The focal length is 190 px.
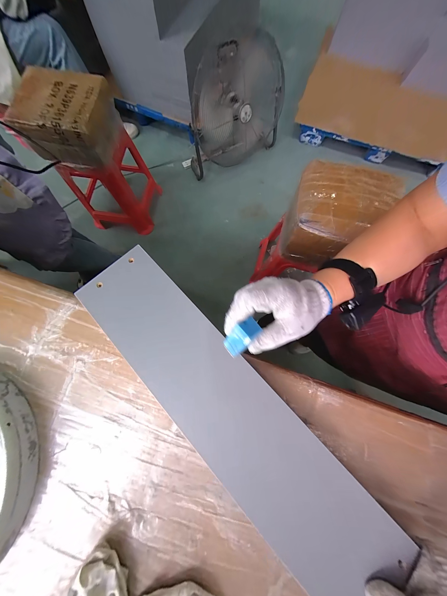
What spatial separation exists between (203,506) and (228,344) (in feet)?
0.729

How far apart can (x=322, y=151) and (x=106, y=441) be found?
2.040 meters

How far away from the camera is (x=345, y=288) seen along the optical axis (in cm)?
26.0

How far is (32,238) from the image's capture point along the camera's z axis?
1.823 feet

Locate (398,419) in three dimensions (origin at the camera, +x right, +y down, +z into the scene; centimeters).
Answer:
(26.2, 18.2, 28.4)

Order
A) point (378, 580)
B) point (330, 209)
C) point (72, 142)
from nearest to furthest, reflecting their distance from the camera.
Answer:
point (378, 580), point (330, 209), point (72, 142)

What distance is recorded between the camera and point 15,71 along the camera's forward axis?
1042 millimetres

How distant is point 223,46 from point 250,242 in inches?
37.72

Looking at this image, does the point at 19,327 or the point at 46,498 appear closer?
the point at 46,498

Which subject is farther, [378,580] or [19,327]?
[19,327]

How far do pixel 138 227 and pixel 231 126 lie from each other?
32.30 inches

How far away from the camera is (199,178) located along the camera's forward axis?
1.412 m

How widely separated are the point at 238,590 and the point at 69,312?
439mm

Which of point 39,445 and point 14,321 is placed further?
point 14,321

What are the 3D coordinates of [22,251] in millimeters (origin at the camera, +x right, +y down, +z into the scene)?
(-596, -137, 560)

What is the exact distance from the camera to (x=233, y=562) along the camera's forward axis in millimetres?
243

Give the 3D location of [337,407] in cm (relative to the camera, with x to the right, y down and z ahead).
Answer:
(17.3, 16.5, 28.5)

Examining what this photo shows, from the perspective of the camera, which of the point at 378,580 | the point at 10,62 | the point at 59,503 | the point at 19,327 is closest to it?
the point at 378,580

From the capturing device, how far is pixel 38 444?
26.4 cm

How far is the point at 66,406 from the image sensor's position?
272mm

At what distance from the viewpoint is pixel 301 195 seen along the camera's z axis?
58.1 centimetres

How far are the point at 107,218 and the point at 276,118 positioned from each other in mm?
1270

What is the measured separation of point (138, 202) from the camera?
45.27 inches
